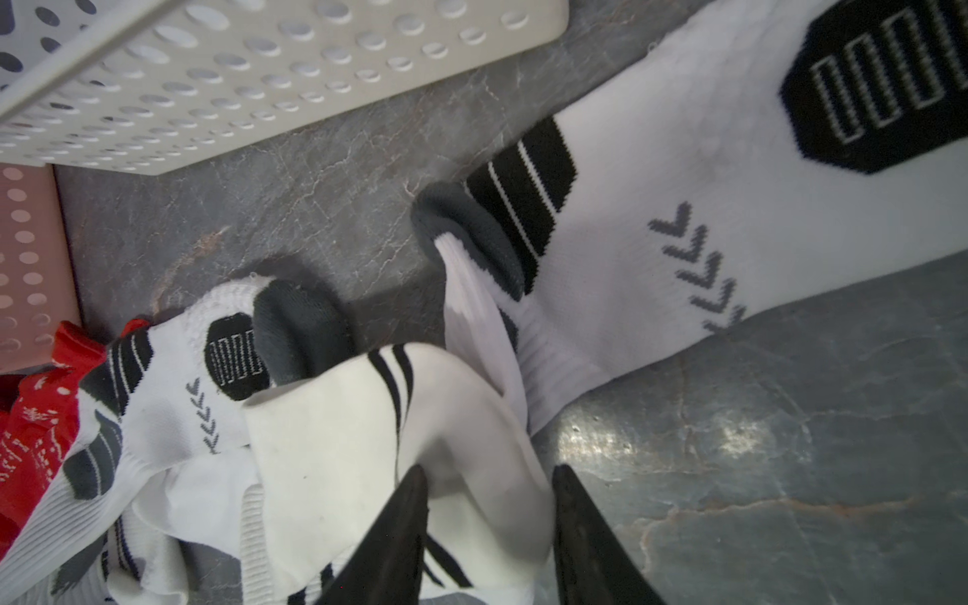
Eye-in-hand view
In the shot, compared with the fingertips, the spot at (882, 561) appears lower.
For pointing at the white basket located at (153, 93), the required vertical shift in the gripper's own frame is up.
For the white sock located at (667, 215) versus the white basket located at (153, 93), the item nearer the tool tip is the white sock.
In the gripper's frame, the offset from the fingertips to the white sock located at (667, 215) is 6.1 centimeters right, 5.8 centimeters up and 5.3 centimeters forward.
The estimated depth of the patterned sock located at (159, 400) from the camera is 21.9 centimeters.
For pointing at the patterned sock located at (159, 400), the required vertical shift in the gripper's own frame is down.
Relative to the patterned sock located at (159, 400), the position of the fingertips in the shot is lower.
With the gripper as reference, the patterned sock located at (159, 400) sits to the left.
